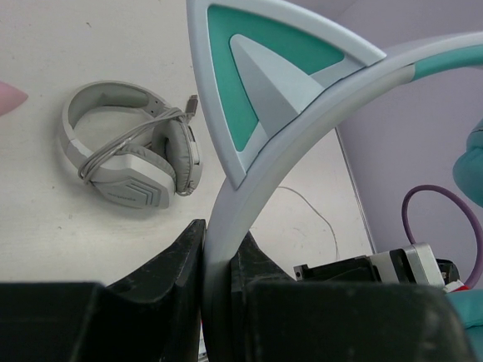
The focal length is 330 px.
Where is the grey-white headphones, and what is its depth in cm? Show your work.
Pixel: (136, 176)
Edge pixels: (60, 131), (200, 159)
Apparent span = sqrt((200 - 60)^2 + (159 - 131)^2) = 143 px
Physical span: about 18.4 cm
Distance from the camera = focal length * physical span / apparent span = 330 * 18.4 / 143 = 42.5 cm
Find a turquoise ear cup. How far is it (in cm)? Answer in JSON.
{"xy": [480, 170], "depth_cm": 11.3}
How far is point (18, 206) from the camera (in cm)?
40.8
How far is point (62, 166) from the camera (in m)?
0.451
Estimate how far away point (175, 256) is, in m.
0.099
